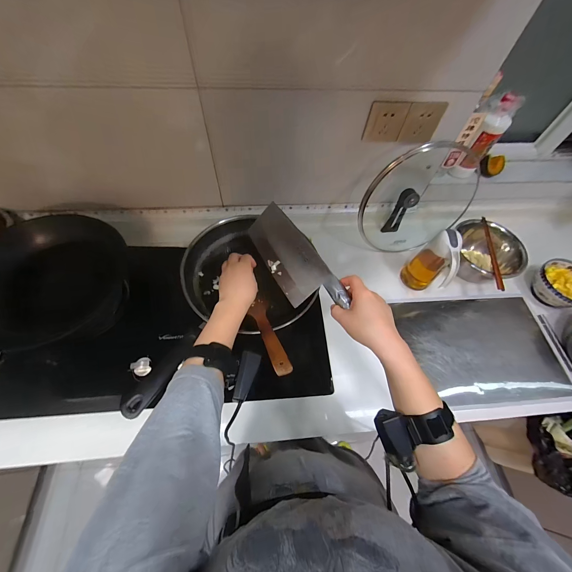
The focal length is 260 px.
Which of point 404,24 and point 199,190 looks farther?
point 199,190

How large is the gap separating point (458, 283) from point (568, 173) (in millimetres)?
473

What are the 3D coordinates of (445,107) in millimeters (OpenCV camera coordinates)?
(348, -387, 570)

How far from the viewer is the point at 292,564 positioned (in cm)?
20.8

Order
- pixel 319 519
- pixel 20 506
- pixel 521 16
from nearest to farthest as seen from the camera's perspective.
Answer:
1. pixel 319 519
2. pixel 521 16
3. pixel 20 506

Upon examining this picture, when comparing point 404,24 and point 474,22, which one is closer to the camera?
point 474,22

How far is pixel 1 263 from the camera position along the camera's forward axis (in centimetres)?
59.3

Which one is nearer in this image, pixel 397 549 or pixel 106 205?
pixel 397 549

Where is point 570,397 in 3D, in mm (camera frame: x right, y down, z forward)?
(666, 260, 613)

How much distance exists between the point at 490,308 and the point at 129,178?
3.838 feet

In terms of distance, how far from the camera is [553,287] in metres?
0.686

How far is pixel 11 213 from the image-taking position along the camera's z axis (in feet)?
2.323

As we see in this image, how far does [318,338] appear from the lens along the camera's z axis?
0.628 m

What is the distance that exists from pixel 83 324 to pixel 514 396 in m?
1.057

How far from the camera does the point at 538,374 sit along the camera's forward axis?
0.647 metres

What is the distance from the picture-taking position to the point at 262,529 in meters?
0.245

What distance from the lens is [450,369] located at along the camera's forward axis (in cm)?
62.5

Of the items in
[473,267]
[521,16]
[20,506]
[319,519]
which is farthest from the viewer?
[20,506]

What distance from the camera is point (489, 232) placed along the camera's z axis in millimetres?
727

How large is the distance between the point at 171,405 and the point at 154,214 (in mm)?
641

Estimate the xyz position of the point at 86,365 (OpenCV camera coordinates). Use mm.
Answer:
(-508, 202, 668)

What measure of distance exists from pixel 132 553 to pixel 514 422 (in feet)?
3.200

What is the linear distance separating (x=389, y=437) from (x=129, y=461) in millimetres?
293
